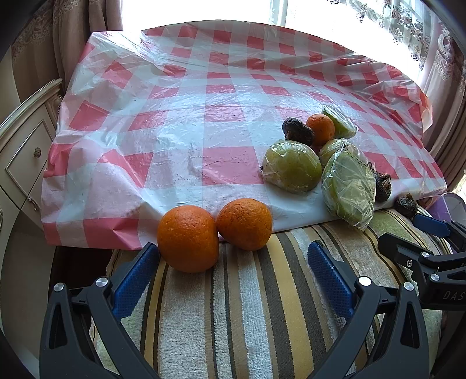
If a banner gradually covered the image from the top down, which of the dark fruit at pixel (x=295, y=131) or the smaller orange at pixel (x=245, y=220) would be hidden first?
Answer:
the dark fruit
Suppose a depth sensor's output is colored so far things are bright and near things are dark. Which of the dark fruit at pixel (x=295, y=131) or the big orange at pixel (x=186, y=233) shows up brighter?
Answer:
the dark fruit
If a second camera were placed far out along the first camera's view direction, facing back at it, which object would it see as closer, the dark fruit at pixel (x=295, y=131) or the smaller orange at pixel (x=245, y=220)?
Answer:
the dark fruit
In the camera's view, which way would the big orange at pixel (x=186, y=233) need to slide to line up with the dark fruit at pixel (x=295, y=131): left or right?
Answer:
right
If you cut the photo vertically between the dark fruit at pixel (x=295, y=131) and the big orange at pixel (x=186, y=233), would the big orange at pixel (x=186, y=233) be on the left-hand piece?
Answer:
yes
